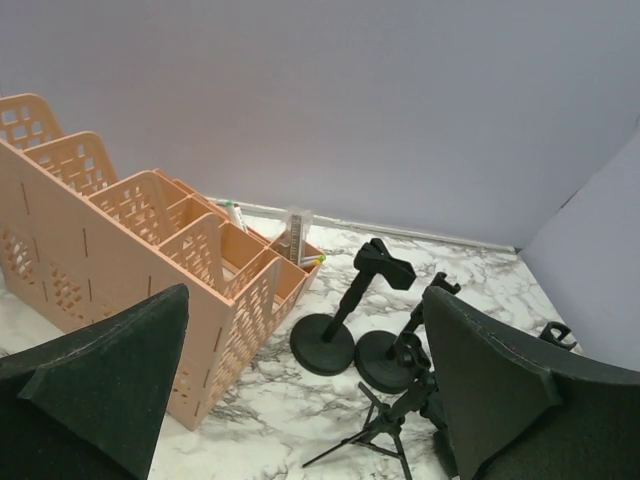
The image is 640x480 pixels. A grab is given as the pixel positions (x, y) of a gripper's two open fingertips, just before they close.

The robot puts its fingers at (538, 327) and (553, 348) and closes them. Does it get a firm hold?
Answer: Yes

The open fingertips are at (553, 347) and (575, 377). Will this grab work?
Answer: No

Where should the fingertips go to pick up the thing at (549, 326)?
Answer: [[537, 326], [550, 349]]

